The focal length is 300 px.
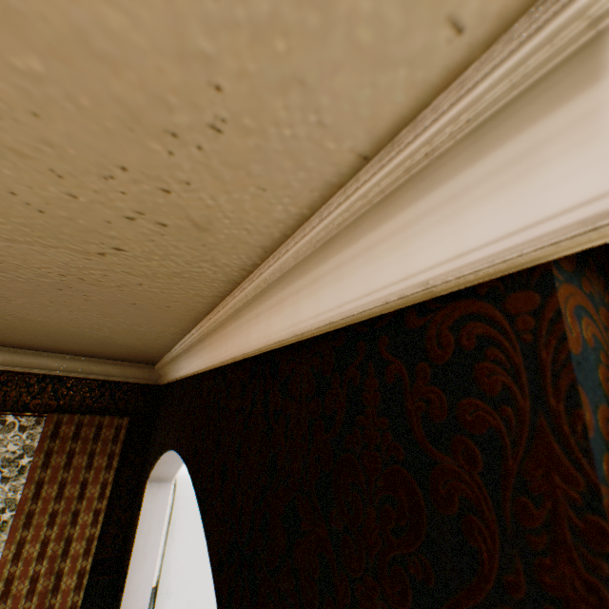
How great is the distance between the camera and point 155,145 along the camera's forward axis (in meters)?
0.50

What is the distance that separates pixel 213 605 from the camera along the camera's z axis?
3.20 m

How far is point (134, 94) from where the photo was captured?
0.42 metres

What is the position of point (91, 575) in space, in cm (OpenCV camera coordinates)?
(-210, 267, 300)

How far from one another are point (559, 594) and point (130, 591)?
156 inches

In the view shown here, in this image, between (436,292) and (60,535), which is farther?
(60,535)

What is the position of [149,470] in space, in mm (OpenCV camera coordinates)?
(-1514, 1625, 2980)

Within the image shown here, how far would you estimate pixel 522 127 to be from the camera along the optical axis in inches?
13.4

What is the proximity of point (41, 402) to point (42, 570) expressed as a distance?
1500 millimetres

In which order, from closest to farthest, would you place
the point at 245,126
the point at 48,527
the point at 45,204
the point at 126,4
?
1. the point at 126,4
2. the point at 245,126
3. the point at 45,204
4. the point at 48,527

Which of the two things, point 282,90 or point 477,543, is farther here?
point 282,90

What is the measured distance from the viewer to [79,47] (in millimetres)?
371

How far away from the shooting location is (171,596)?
9.99 ft

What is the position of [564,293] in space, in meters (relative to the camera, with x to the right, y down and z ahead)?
(0.30, -0.01, 0.35)

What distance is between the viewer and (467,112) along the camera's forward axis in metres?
0.37

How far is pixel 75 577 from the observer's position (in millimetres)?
2871

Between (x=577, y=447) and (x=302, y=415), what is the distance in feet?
1.78

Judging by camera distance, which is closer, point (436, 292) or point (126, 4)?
point (126, 4)

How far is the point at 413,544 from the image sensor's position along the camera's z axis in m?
0.42

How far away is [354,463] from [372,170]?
0.51 m

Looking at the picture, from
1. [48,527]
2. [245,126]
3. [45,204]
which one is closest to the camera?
[245,126]

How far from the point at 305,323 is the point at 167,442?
7.22ft

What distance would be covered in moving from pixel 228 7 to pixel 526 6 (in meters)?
0.30
